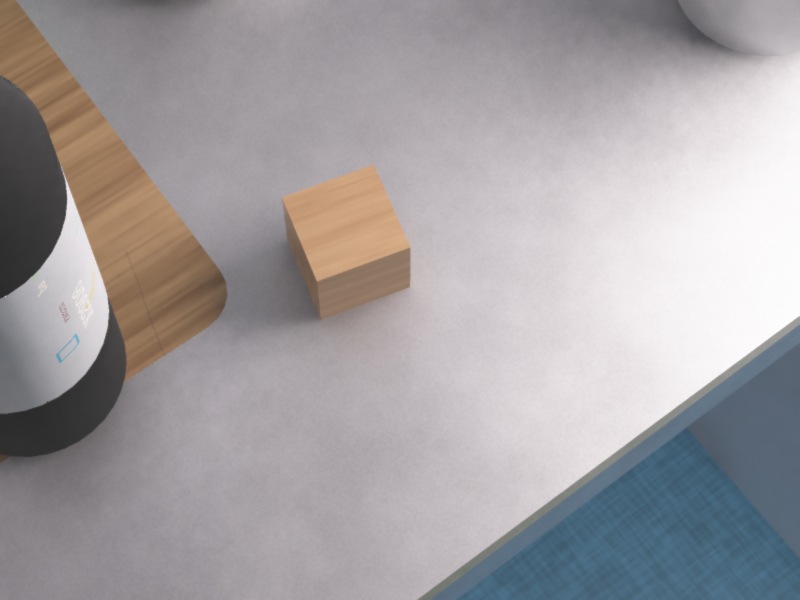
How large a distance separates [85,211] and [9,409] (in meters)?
0.095

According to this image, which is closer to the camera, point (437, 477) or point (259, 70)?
point (437, 477)

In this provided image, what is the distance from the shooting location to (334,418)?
23.21 inches

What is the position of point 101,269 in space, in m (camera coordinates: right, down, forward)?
(-0.096, -0.010, 0.609)

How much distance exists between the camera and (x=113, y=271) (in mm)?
609

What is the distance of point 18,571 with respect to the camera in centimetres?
57.0

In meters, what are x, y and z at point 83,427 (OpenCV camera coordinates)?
(-0.097, 0.039, 0.580)

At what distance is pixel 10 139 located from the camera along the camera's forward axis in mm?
452

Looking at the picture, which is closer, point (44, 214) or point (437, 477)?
point (44, 214)

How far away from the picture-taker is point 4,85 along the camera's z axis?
0.461 meters

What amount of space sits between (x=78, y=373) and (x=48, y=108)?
0.122m

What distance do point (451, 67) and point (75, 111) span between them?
0.127 meters

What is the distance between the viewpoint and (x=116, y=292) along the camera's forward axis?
606 millimetres

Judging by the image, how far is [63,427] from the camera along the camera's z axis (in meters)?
0.571

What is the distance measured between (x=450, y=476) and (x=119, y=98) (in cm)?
17.2

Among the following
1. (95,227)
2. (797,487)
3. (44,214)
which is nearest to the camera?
(44,214)

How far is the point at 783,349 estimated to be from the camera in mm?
620
